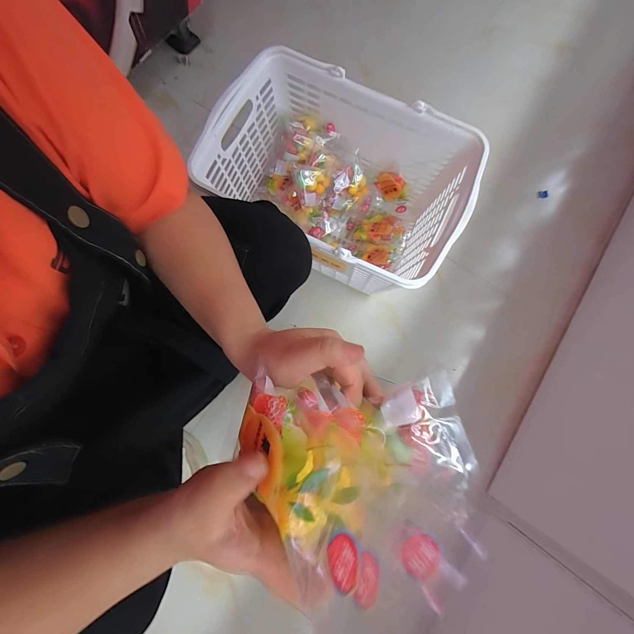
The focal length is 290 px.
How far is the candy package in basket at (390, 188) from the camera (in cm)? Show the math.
Endpoints: (374, 184), (406, 184)
True size ≈ 7.4 cm
Size in pixels = 406 - 374 = 32 px
Depth = focal length * true size / size in pixels = 290 * 7.4 / 32 = 67.1 cm
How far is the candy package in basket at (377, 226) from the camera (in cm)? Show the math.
Endpoints: (350, 229), (404, 228)
True size ≈ 12.1 cm
Size in pixels = sqrt((404 - 350)^2 + (229 - 228)^2) = 54 px
Depth = focal length * true size / size in pixels = 290 * 12.1 / 54 = 65.0 cm
